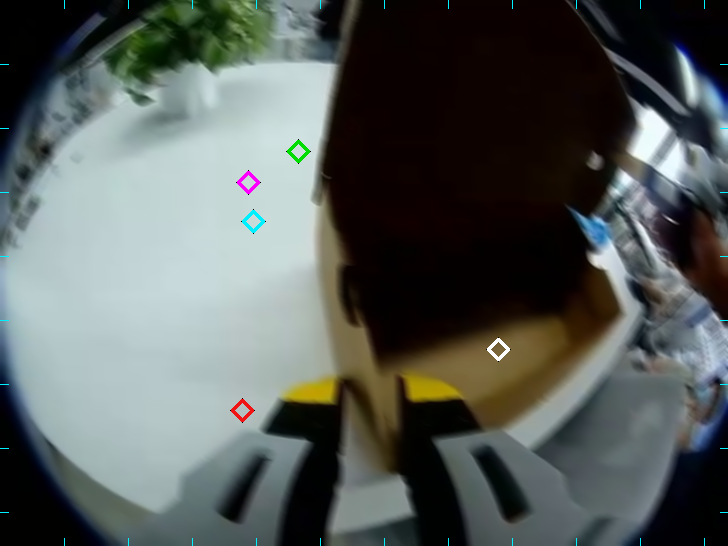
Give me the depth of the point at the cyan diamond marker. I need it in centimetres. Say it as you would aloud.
twenty-one centimetres
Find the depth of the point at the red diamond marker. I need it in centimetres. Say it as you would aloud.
thirteen centimetres
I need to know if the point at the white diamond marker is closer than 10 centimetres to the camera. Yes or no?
no
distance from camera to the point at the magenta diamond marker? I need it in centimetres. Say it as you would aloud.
twenty-four centimetres
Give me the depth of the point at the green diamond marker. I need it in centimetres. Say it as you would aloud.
twenty-nine centimetres
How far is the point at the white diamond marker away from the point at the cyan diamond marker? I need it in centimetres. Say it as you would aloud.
twenty-six centimetres
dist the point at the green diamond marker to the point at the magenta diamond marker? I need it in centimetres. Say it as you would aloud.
nine centimetres
